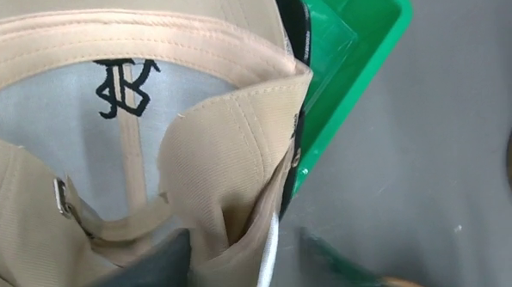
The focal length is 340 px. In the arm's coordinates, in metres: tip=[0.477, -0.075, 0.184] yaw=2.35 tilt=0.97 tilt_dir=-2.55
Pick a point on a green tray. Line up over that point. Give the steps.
Green tray: at (360, 22)
Spot straight below the gripper: (243, 236)
Error right in the image ~ 0.149 m
Error up in the image ~ 0.197 m
Image right, in the arm's axes = (cos(yaw), sin(yaw)) = (cos(2.35), sin(2.35)) = (-0.703, 0.711)
Image up, in the arm's axes = (-sin(yaw), cos(yaw)) = (-0.711, -0.703)
Move = error right * image right + error up * image up = 0.149 * (-0.703, 0.711) + 0.197 * (-0.711, -0.703) = (-0.245, -0.033) m
New position = tip + move = (0.477, -0.075) + (-0.245, -0.033) = (0.232, -0.108) m
Length of the move = sqrt((-0.245)**2 + (-0.033)**2) = 0.247 m
Lined up before moving (within 0.02 m)? 0.247 >= 0.02, so no
